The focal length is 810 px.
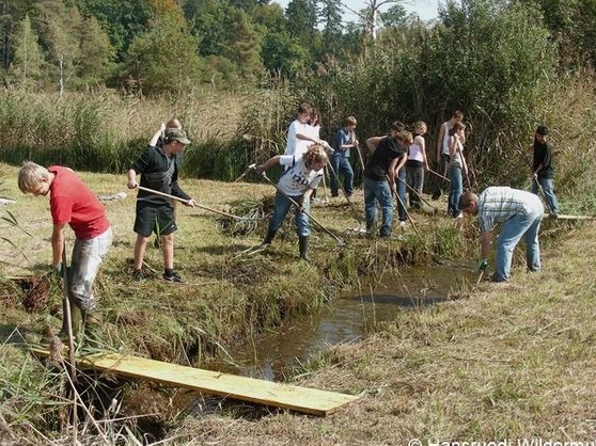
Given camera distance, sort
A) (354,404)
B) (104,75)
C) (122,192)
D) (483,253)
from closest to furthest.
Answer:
(354,404) < (483,253) < (122,192) < (104,75)

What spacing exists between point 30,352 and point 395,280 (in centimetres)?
514

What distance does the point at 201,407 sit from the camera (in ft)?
18.9

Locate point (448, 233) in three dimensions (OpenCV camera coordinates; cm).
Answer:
(213, 14, 1150)

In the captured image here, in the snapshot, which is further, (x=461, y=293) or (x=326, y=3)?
(x=326, y=3)

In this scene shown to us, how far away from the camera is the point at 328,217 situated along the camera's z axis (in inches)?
486

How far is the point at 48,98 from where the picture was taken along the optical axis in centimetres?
1894

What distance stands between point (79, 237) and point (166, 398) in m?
1.44

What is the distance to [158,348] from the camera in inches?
276

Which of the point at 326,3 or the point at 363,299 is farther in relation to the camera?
the point at 326,3

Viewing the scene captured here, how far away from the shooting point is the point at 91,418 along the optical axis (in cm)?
470

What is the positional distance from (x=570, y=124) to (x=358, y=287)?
7465mm

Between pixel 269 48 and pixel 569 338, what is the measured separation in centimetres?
7462

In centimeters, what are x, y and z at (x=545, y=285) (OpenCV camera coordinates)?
(257, 65, 839)

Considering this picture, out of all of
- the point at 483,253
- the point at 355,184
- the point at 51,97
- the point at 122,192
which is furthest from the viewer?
the point at 51,97

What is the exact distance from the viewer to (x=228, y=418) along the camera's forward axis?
5.41 metres

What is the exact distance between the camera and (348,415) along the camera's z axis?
207 inches

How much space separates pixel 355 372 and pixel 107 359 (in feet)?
6.38

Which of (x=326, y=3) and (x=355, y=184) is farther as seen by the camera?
(x=326, y=3)

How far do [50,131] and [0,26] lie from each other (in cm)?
5352

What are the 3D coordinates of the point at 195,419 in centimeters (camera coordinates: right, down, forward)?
(-69, 133, 546)

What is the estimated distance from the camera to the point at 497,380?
5.61 meters

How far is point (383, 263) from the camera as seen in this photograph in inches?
410
